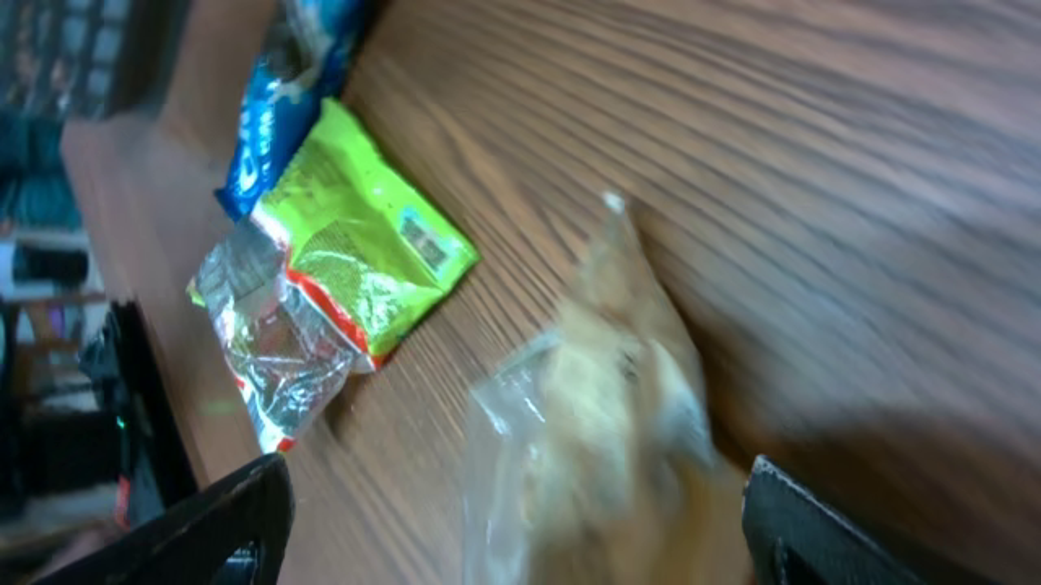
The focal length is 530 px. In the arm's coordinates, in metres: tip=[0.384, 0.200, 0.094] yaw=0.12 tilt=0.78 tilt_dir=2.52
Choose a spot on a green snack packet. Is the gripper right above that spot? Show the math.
Green snack packet: at (381, 257)
Where the gripper would land: (667, 421)
Gap right in the image ≈ -0.147 m
Gap up in the image ≈ 0.061 m
Image right, in the arm's axes = (cos(yaw), sin(yaw)) = (cos(0.12), sin(0.12)) = (0.993, 0.120)
Image up, in the arm's axes = (-sin(yaw), cos(yaw)) = (-0.120, 0.993)
Move = gap right × image right + gap up × image up = -0.147 × (0.993, 0.120) + 0.061 × (-0.120, 0.993) = (-0.153, 0.043) m
Goal = tip + move = (0.384, 0.200) + (-0.153, 0.043) = (0.231, 0.243) m
Length of the move = √((-0.153)² + 0.043²) = 0.159 m
Lined up (within 0.02 m)? 0.159 ≥ 0.02, so no
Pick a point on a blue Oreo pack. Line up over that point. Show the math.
Blue Oreo pack: at (298, 75)
Where the gripper would land: (667, 421)
Gap right in the image ≈ -0.209 m
Gap up in the image ≈ 0.166 m
Image right, in the arm's axes = (cos(yaw), sin(yaw)) = (cos(0.12), sin(0.12)) = (0.993, 0.120)
Image up, in the arm's axes = (-sin(yaw), cos(yaw)) = (-0.120, 0.993)
Move = gap right × image right + gap up × image up = -0.209 × (0.993, 0.120) + 0.166 × (-0.120, 0.993) = (-0.227, 0.140) m
Goal = tip + move = (0.384, 0.200) + (-0.227, 0.140) = (0.157, 0.340) m
Length of the move = √((-0.227)² + 0.140²) = 0.267 m
Lined up to begin with (within 0.02 m)? 0.267 ≥ 0.02, so no
